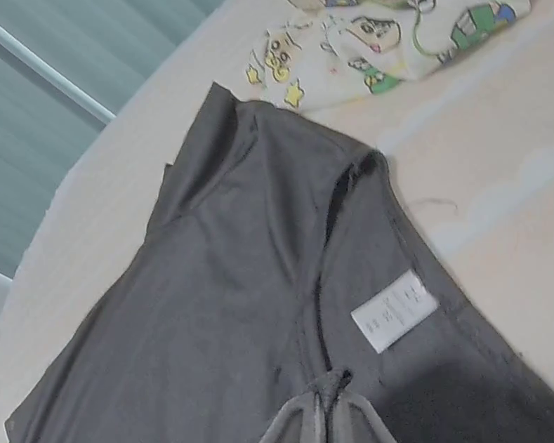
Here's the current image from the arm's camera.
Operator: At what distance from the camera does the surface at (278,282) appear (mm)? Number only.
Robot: 201
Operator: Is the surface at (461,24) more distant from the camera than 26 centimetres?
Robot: no
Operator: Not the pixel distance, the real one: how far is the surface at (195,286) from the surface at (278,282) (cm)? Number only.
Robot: 8.5
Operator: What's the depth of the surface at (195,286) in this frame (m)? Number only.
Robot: 0.260
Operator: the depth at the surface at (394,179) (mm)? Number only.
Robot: 185
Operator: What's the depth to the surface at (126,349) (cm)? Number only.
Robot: 28.9
